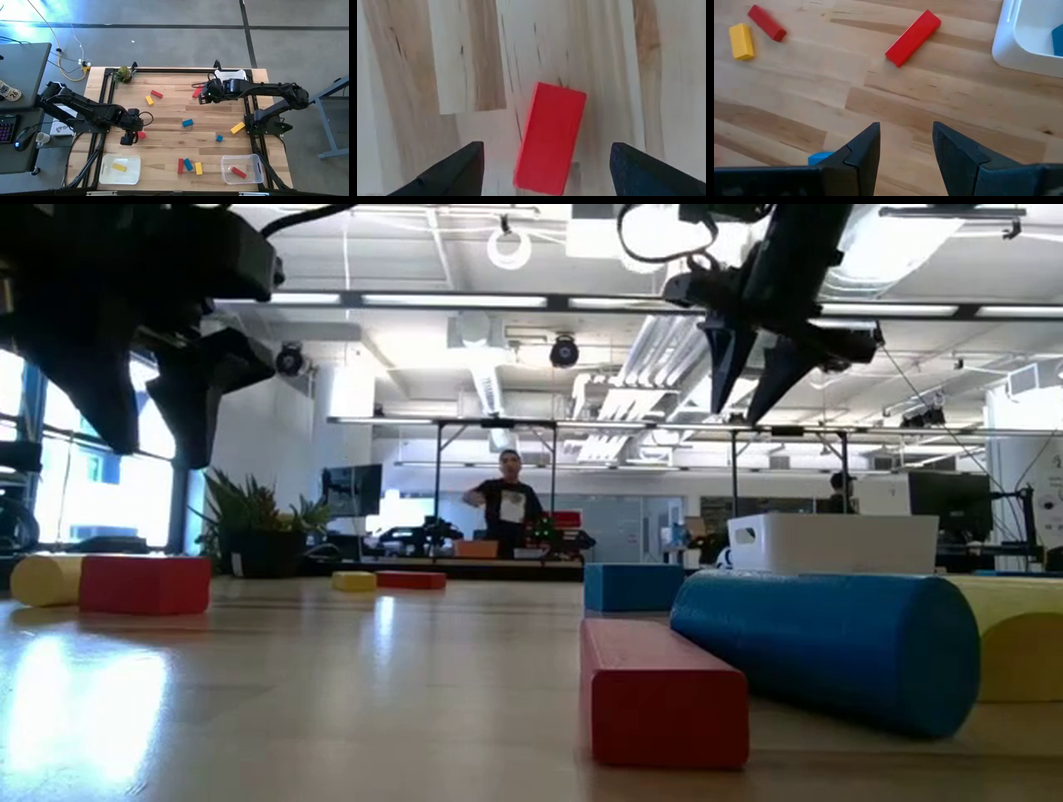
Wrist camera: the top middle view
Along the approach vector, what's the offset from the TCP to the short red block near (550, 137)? 53 mm.
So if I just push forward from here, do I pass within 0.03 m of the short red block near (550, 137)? Yes.
